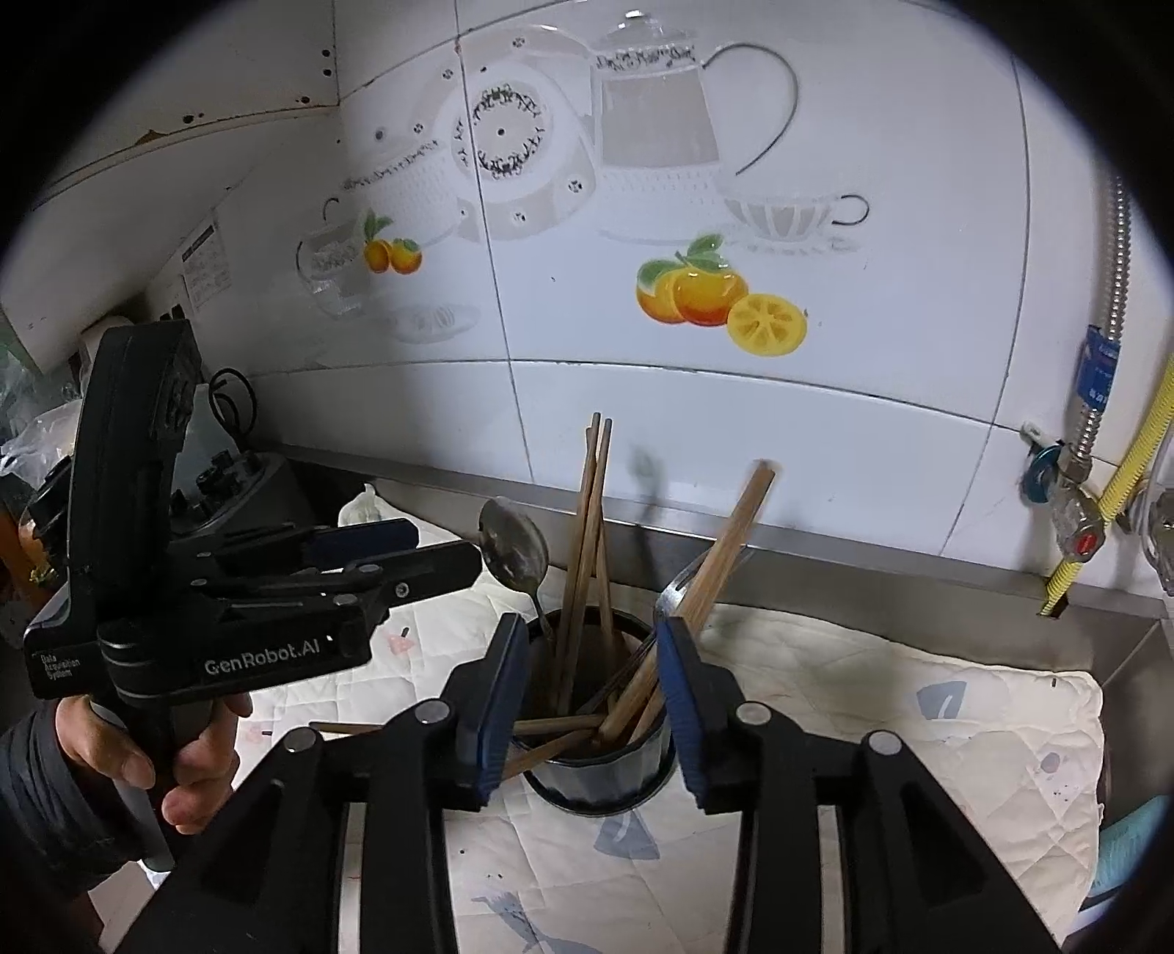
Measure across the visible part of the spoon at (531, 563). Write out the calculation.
Actual span ≈ 3.3 cm
Endpoints: (504, 586), (547, 550)
Span in pixels = √((547 - 504)² + (586 - 550)²) = 56 px
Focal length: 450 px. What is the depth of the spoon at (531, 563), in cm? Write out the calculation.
Distance = focal length × actual span / span in pixels = 450 × 3.3 / 56 = 26.5 cm
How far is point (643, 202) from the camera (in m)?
0.21
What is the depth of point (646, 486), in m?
0.34
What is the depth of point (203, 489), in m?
0.34
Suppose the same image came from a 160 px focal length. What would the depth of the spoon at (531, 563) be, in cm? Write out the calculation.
Distance = focal length × actual span / span in pixels = 160 × 3.3 / 56 = 9.4 cm
